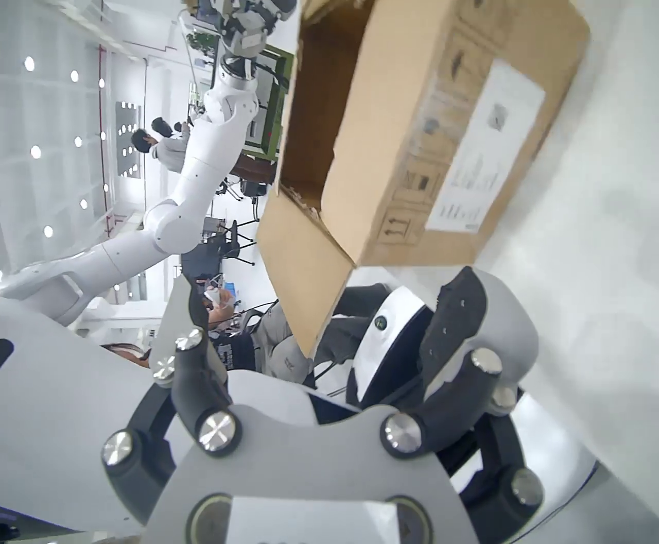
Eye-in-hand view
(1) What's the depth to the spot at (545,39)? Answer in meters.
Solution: Looks like 0.157 m.
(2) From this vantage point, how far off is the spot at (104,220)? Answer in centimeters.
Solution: It's roughly 580.7 cm from the lens.
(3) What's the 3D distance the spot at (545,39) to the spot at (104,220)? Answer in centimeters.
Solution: About 776.8 cm.
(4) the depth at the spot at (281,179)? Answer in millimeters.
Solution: I'd estimate 431 mm.
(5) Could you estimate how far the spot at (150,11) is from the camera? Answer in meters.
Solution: Looks like 4.586 m.
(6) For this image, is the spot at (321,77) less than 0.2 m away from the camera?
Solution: No
